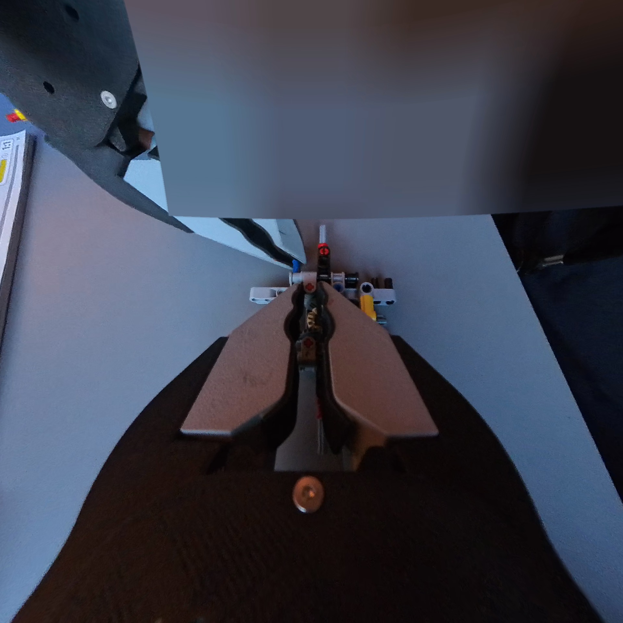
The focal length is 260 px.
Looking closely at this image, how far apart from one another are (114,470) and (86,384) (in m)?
0.13

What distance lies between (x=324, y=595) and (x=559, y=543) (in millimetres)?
168

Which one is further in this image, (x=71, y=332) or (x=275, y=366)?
(x=71, y=332)

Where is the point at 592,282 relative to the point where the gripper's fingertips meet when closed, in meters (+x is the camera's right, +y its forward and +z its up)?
(0.205, 0.038, 0.006)

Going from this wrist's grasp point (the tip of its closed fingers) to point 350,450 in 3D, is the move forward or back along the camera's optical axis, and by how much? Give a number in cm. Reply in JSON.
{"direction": "back", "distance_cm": 7.9}

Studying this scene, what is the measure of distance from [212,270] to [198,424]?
0.428 ft

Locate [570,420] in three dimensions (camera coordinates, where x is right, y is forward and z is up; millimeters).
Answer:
(147, 148, -62)

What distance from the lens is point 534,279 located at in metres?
0.21

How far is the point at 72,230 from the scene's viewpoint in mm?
185

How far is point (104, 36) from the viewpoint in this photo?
92mm

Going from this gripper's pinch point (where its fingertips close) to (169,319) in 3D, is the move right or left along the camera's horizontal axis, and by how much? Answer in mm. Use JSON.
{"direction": "left", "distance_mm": 90}

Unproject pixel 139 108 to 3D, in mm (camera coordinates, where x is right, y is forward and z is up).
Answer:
(-80, 121, 94)

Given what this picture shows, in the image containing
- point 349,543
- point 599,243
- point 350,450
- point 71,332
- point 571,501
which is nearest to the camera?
point 349,543

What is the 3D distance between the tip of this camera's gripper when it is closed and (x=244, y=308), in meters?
0.05

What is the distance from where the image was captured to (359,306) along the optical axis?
15.1 cm

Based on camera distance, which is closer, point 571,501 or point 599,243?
point 571,501

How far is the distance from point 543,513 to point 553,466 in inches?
0.95

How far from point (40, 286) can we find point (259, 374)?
0.621 ft

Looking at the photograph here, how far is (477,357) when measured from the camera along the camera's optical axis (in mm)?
160

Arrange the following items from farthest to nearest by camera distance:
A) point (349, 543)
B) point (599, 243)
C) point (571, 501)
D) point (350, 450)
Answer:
point (599, 243)
point (571, 501)
point (350, 450)
point (349, 543)

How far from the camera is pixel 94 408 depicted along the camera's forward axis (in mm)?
148

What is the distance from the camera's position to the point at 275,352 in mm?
88

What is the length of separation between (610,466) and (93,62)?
16.64 inches

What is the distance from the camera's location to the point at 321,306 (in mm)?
130

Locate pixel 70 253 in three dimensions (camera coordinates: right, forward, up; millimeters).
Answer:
(-166, 180, 40)

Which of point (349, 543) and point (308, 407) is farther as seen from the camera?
point (308, 407)

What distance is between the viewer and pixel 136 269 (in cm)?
17.7
